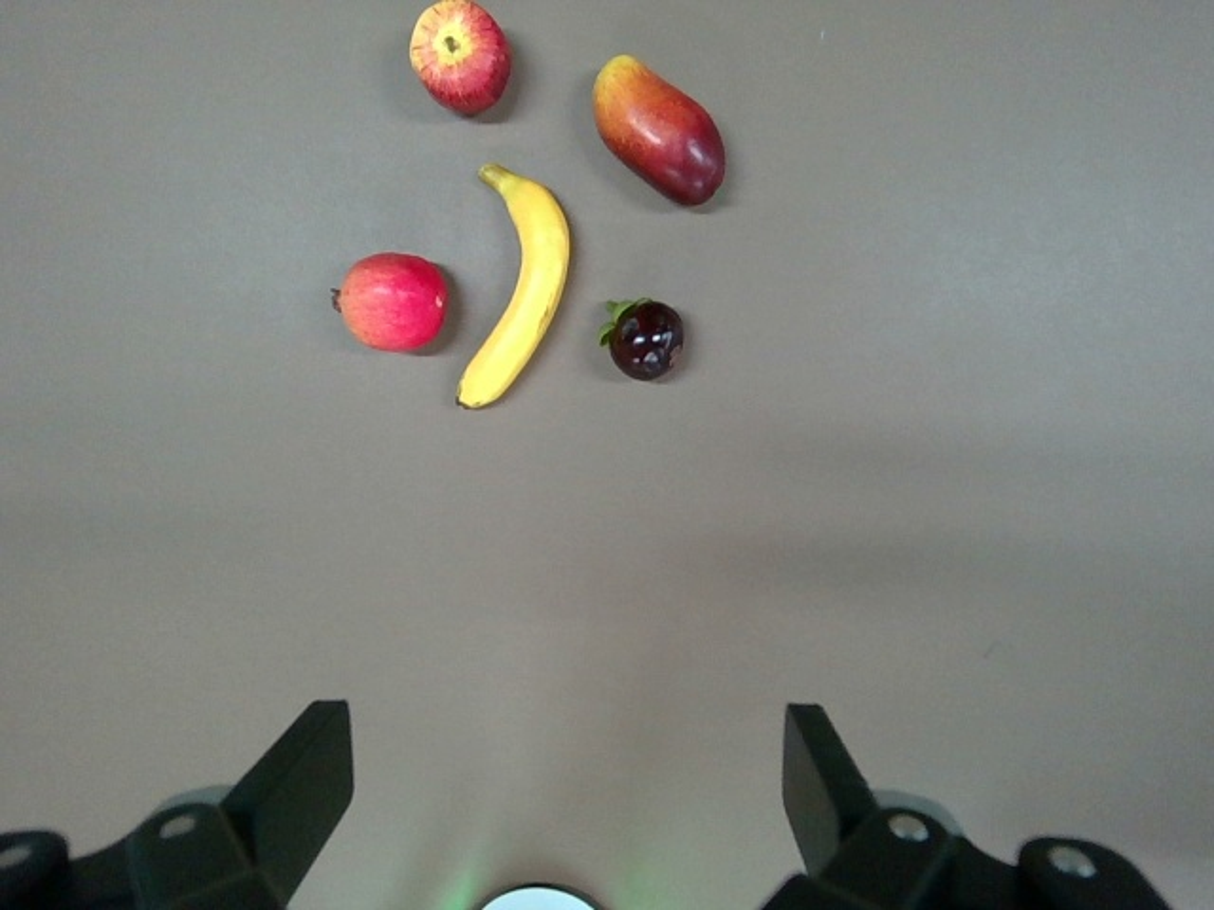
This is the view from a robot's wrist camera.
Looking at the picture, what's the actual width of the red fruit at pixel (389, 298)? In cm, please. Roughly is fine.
9 cm.
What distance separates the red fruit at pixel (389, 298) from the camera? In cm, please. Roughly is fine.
54 cm.
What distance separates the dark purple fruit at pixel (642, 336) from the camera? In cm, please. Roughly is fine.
55 cm.
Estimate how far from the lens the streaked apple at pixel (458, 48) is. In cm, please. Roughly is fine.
51 cm.
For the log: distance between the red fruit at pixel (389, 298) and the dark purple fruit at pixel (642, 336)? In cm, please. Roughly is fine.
19 cm.
